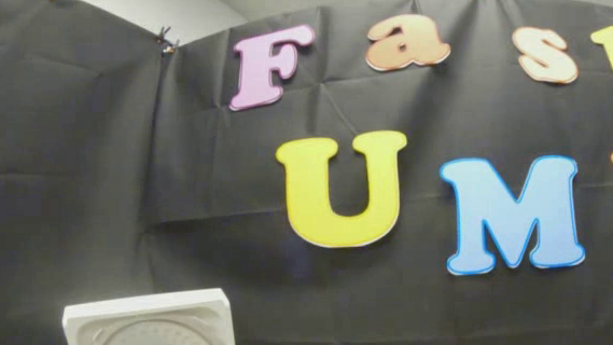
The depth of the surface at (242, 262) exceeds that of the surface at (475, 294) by 24.2cm.
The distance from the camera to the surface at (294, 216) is 92.4cm.
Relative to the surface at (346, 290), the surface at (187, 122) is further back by 33.4cm.
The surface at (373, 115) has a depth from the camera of 93.2cm.
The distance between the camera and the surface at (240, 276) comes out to 93.8cm.
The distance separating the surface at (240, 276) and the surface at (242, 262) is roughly 4.7cm.
